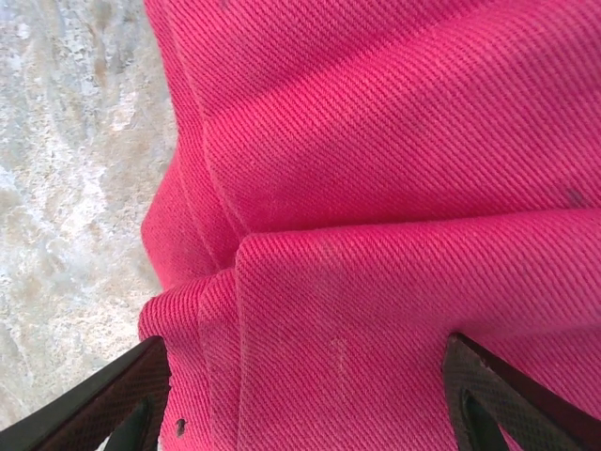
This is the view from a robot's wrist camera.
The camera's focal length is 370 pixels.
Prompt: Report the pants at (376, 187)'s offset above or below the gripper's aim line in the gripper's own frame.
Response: 39 mm up

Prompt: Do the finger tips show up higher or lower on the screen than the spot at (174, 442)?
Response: higher

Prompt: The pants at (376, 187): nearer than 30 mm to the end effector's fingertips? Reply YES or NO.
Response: NO

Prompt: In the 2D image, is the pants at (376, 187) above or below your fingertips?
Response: above

